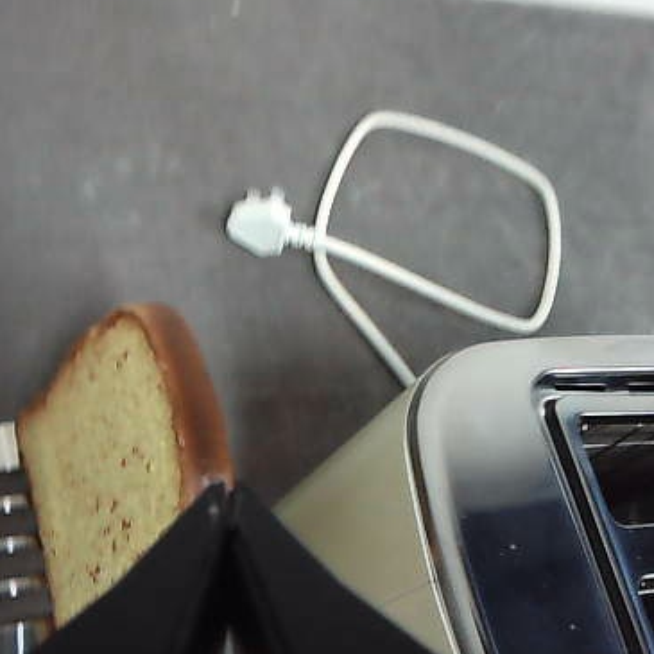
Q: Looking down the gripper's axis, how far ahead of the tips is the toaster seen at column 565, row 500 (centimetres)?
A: 9.8 cm.
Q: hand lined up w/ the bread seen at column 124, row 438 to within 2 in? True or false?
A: False.
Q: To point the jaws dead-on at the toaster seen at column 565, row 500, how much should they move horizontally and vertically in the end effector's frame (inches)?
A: 4.0 in to the right / 2.3 in down.
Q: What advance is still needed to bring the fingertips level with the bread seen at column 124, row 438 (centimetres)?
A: 15.1 cm.
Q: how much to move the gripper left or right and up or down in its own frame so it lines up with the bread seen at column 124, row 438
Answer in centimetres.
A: 3.7 cm to the left / 6.4 cm down.
